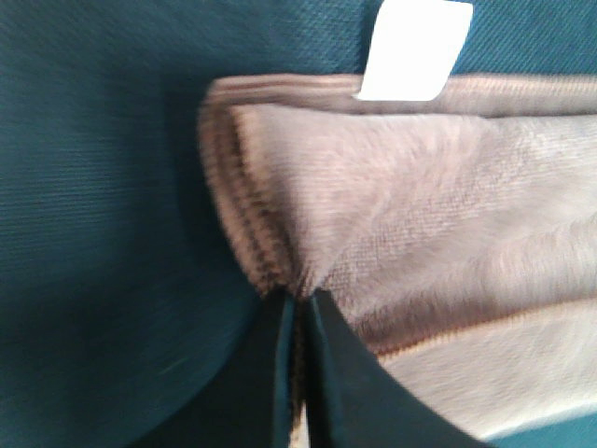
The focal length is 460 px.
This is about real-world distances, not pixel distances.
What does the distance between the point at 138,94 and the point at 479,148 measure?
0.377 ft

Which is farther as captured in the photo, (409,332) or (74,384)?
(409,332)

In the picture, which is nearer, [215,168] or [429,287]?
[215,168]

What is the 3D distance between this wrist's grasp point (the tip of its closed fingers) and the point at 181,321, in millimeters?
43

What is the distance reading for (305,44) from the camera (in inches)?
5.75

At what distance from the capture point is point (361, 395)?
72 mm

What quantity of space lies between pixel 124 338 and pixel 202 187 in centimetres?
5.1

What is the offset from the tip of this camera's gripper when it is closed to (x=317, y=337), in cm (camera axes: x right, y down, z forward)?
(0.4, -0.5, -2.9)

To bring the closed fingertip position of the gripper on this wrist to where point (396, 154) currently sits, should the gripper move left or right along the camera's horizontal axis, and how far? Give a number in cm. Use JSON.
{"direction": "right", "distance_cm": 3.3}

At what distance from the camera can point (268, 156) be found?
5.27 inches

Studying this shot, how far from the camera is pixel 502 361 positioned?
0.597ft

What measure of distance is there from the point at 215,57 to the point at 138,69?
23 mm

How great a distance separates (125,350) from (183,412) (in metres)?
0.082

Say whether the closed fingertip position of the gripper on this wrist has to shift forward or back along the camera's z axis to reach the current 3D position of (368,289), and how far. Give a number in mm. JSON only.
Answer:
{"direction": "forward", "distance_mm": 34}

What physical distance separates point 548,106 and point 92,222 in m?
0.169

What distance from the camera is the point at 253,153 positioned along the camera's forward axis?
13.4 centimetres

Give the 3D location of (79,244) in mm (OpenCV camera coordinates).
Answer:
(-64, 12, 136)

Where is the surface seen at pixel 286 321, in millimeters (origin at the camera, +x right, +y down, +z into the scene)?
(-2, 25, 98)

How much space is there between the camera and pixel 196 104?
0.140 meters

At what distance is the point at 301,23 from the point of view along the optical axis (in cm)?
14.5

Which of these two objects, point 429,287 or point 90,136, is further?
point 429,287

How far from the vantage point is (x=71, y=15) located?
12.9 cm

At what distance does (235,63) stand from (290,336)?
85 mm

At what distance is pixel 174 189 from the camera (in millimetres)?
140

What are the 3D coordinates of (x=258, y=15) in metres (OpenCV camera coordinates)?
(-0.012, -0.058, 0.143)
